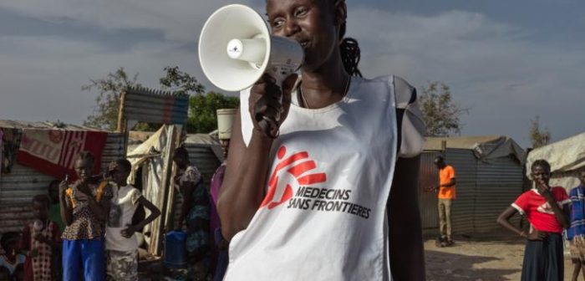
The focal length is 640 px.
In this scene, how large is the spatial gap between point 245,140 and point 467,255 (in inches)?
393

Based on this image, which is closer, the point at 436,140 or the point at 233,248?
the point at 233,248

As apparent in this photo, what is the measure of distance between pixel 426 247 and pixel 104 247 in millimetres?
6958

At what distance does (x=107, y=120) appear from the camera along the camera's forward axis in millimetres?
20078

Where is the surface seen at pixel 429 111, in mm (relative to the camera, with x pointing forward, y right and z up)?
(22094, 4691, 990)

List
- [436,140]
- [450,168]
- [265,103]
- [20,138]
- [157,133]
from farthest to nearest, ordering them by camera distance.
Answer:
[436,140] > [450,168] > [157,133] > [20,138] > [265,103]

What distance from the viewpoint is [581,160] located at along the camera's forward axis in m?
10.4

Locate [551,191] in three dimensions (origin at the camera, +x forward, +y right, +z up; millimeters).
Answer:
(5953, 2393, -475)

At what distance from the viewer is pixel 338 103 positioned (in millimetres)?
1446

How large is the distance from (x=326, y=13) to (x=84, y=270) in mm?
4711

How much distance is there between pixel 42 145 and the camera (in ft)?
24.6

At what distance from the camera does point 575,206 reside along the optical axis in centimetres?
686

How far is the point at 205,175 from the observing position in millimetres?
10148

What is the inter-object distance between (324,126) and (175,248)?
565 cm

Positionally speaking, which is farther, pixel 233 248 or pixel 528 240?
pixel 528 240

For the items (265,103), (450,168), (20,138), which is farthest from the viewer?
(450,168)

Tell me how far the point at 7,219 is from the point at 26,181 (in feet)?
1.66

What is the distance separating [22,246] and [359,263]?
208 inches

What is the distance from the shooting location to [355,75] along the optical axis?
1.69m

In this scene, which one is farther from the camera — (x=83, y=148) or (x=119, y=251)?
(x=83, y=148)

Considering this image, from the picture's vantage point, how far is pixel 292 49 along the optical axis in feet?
4.11

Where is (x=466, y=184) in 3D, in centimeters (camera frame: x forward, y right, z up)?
(1404, 380, -96)

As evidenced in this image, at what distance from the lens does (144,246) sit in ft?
30.7
